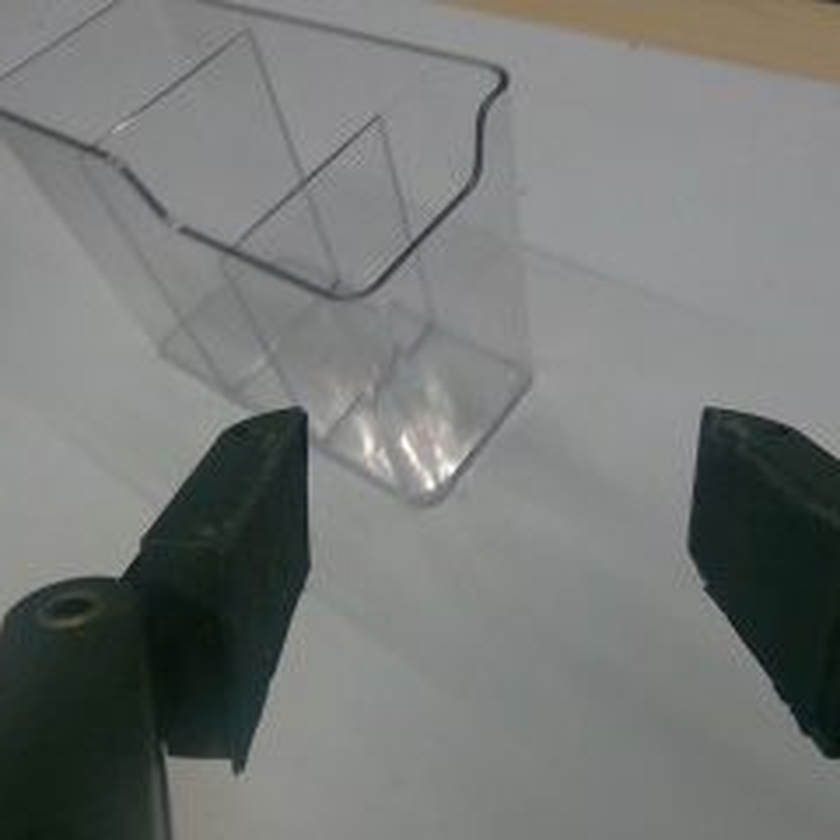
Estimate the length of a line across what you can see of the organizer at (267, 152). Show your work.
Real size: about 14.7 cm
Opposite edges: (51, 49), (522, 325)
Apparent size = sqrt((522 - 51)^2 + (325 - 49)^2) = 546 px
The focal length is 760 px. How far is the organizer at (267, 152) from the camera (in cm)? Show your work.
Depth = focal length * real size / apparent size = 760 * 14.7 / 546 = 20.5 cm
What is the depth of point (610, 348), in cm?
24.2
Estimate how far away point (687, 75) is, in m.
0.32
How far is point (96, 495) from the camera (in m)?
0.24
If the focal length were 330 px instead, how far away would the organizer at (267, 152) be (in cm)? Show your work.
Depth = focal length * real size / apparent size = 330 * 14.7 / 546 = 8.9 cm
